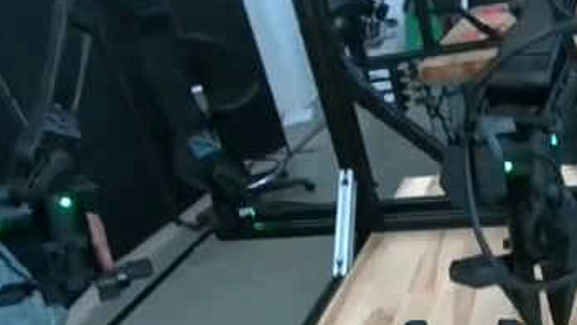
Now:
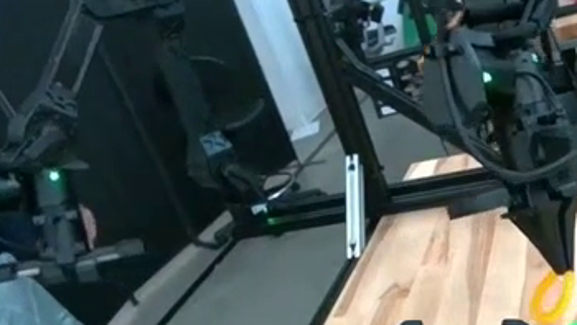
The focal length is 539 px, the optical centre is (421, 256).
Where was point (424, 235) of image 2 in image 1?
[412, 260]
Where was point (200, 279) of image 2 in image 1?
[178, 261]
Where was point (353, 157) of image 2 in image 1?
[347, 172]
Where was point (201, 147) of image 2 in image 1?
[190, 148]
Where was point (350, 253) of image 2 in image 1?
[336, 270]
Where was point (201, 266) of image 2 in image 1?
[180, 247]
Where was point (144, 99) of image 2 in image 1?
[136, 72]
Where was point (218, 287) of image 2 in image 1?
[196, 271]
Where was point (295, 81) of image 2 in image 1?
[293, 67]
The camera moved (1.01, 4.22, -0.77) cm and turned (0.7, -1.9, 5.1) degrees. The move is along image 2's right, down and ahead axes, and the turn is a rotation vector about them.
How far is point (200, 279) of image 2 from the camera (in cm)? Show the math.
Match in image 1: (178, 261)
Lens distortion: small
With the camera's turn undone = (178, 261) rotated by (-0.7, 1.9, -5.1) degrees = (201, 288)
Parallax in y = 288 - 279 = 9 px, too small to triangulate
Depth ≈ 287.9 cm
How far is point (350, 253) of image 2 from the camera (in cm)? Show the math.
Match in image 1: (336, 270)
Lens distortion: small
With the camera's turn undone = (336, 270) rotated by (-0.7, 1.9, -5.1) degrees = (356, 283)
Parallax in y = 283 - 253 = 30 px
Pixels from centre = 283 - 256 = 27 px
Depth = (focal length * move down - pixels from centre * move ahead) / parallax = (539 * 4.22 - 27 * (-0.77)) / 30 = (2274.58 - (-20.79)) / 30 = 2295.37 / 30 = 76.5 cm
